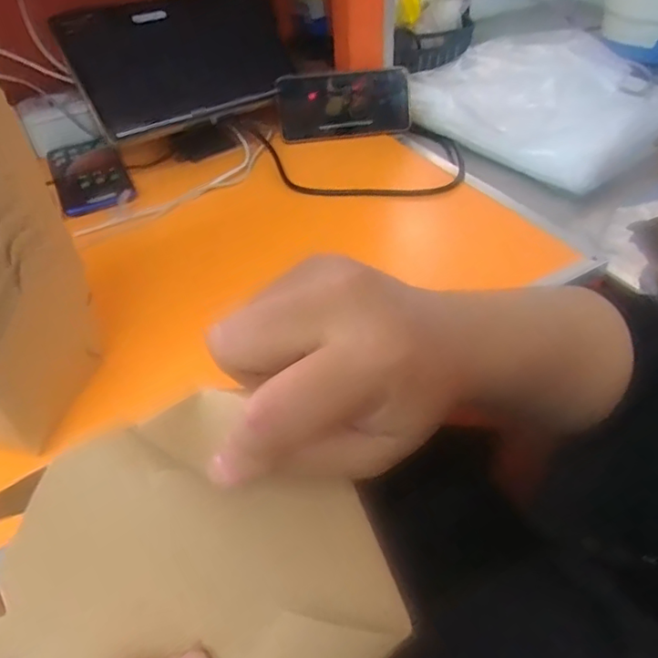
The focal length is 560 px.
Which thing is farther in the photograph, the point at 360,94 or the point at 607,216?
the point at 360,94

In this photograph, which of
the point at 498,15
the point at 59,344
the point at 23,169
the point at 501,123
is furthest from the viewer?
the point at 498,15

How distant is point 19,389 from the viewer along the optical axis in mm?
353

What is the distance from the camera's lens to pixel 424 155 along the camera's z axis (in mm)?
671

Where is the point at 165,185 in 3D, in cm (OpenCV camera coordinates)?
(-18.4, -16.3, 63.5)

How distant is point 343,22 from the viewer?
2.170 ft

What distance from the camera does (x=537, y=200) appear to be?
650mm

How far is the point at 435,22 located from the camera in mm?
805

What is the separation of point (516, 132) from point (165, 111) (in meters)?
0.450

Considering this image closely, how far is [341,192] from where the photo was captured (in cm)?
63.7

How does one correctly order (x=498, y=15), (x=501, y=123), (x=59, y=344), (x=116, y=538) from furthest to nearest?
(x=498, y=15), (x=501, y=123), (x=59, y=344), (x=116, y=538)

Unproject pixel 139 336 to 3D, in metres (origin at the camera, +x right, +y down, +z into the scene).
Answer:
(-0.156, 0.006, 0.474)

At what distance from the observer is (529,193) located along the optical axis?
2.166 feet

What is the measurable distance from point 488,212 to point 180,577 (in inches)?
19.62

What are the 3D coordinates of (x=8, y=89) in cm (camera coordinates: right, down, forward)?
(-39.8, -29.9, 70.7)

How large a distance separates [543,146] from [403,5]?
1.121 ft

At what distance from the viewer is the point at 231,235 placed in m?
0.584

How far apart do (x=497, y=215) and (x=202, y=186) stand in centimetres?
32.8

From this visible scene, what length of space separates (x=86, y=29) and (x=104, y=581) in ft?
2.239

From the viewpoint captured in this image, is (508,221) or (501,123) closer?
(508,221)

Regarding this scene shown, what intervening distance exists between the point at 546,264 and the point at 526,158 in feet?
0.596

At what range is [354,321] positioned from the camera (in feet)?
0.545

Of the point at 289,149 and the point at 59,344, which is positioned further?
the point at 289,149
